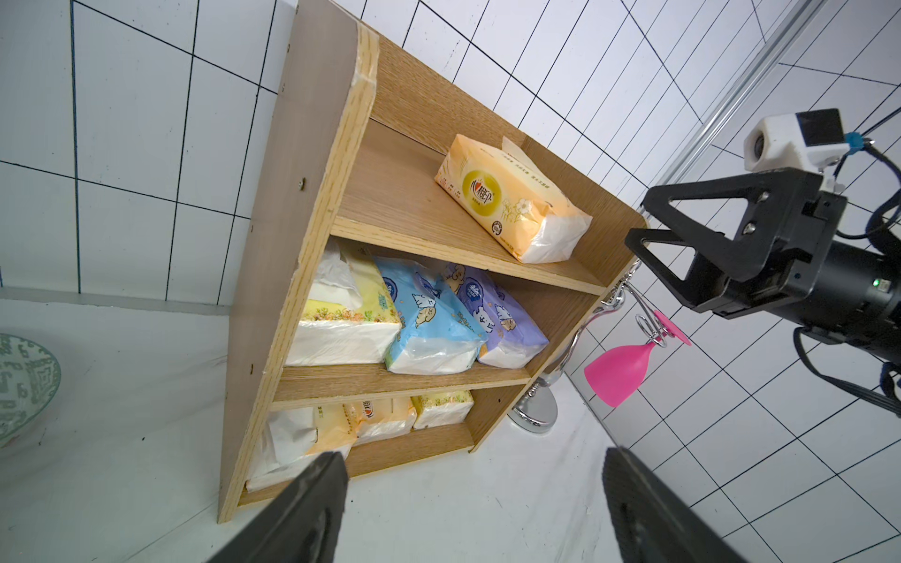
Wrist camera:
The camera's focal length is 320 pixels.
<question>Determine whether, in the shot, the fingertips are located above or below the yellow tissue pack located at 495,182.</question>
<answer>below</answer>
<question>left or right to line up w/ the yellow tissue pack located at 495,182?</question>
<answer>right</answer>
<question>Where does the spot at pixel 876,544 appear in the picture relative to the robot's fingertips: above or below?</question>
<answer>below</answer>
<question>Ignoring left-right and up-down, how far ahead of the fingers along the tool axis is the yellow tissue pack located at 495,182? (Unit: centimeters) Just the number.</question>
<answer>21.4</answer>
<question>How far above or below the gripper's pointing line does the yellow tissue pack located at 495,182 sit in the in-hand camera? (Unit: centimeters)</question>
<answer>up: 3.8</answer>
